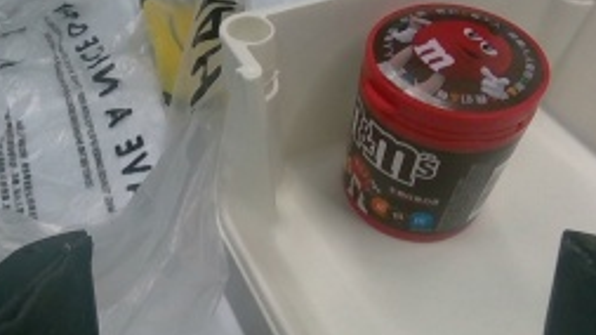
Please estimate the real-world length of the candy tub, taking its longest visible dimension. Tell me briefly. Maybe 9.4cm.
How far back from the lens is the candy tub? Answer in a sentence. The candy tub sits about 16.6cm away.
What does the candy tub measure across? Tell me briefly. 5.8cm or so.
